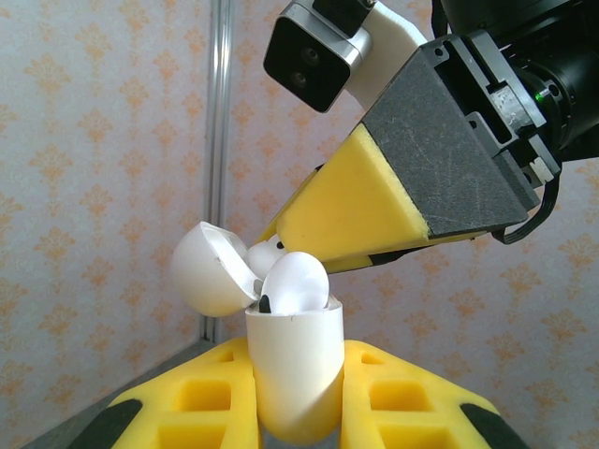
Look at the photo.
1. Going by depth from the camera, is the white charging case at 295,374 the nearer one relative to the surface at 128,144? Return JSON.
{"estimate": true}
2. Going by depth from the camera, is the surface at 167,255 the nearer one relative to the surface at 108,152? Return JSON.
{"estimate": false}
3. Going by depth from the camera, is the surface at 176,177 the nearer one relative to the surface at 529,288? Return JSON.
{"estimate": false}
